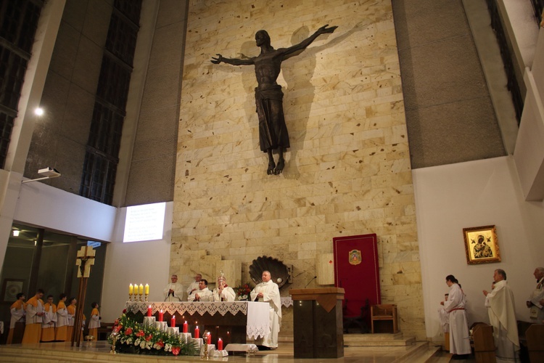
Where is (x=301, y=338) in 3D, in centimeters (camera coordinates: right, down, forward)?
(37, 199, 557)

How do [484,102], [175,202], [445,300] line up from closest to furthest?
[445,300]
[484,102]
[175,202]

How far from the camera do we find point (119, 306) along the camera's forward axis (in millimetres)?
11609

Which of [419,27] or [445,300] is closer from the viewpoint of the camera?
[445,300]

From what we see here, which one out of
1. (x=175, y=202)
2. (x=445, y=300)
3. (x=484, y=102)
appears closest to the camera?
(x=445, y=300)

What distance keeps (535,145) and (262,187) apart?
19.7ft

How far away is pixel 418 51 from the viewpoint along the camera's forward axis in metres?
10.6

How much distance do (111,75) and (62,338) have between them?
745cm

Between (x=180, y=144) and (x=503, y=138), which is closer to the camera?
(x=503, y=138)

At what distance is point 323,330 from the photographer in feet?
18.1

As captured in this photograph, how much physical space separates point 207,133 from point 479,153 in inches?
269

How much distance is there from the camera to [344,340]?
26.6ft

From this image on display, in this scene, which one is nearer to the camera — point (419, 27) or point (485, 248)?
point (485, 248)

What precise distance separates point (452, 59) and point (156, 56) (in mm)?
8790

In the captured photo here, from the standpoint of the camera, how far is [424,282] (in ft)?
29.3

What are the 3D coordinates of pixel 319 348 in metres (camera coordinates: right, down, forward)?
(0.59, 2.09, 5.48)

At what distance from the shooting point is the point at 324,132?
1075 cm

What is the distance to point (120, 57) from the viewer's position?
1355cm

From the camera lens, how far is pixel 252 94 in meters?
11.9

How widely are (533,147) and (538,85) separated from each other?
1159 millimetres

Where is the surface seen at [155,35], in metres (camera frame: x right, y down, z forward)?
(-3.77, -4.71, 14.23)

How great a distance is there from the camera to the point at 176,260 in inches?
447

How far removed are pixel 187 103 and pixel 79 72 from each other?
9.86 ft
